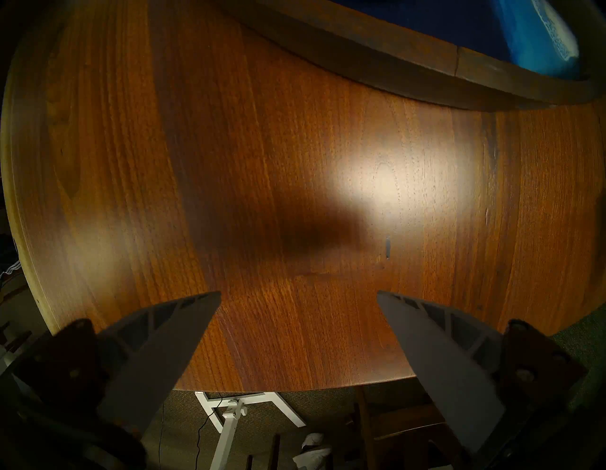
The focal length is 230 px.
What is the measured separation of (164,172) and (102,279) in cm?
12.3

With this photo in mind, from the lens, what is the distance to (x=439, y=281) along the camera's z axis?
165mm

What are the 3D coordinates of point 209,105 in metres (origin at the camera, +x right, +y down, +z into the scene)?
(-0.058, -0.083, 0.141)

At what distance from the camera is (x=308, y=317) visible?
0.181 metres

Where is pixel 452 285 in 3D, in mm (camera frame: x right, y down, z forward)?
(118, 40, 166)

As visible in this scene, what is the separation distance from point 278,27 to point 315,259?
0.464ft

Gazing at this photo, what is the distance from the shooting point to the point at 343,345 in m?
0.187

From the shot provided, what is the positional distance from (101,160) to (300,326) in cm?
20.5

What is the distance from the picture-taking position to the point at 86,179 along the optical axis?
16.0cm

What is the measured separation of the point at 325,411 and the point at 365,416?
0.548m

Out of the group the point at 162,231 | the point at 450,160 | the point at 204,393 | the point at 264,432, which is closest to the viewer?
the point at 450,160

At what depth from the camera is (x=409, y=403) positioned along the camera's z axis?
3.943 feet

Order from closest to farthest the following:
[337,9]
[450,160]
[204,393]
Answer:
1. [337,9]
2. [450,160]
3. [204,393]

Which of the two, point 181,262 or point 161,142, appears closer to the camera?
point 161,142

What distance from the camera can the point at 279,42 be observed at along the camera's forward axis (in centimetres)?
12.1

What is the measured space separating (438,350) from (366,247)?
0.320 ft

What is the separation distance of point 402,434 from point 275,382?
974 mm

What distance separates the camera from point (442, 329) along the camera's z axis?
7.0 cm

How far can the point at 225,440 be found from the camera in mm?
979

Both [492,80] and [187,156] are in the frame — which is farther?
[187,156]

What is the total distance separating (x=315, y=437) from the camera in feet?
4.261

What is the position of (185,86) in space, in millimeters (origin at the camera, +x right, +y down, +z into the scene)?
(-75, -97, 138)

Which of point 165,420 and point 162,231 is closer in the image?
point 162,231
